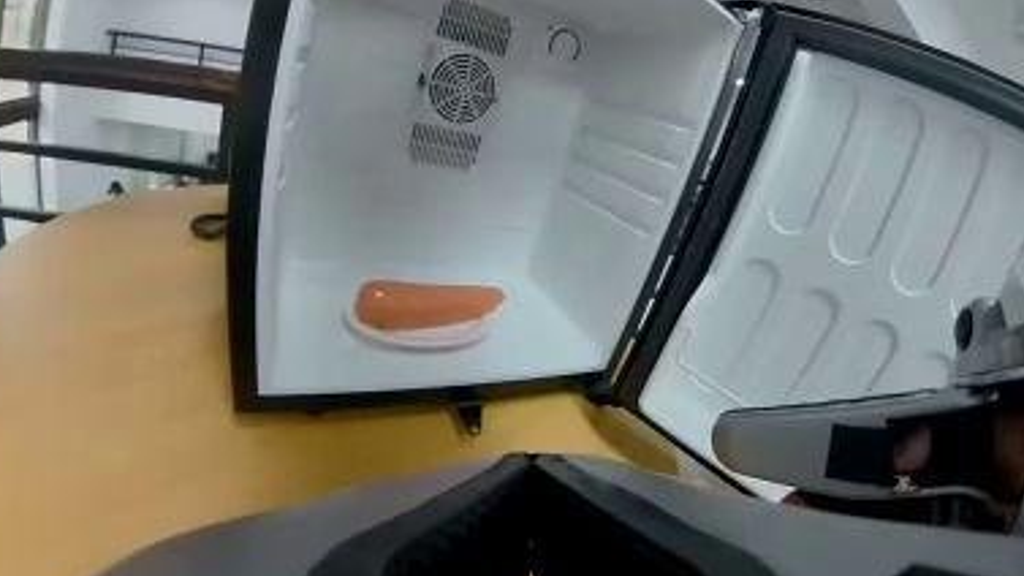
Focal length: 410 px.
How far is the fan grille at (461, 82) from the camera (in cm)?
48.8
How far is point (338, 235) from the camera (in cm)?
47.1
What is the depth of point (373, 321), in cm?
38.9
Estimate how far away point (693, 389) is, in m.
0.396
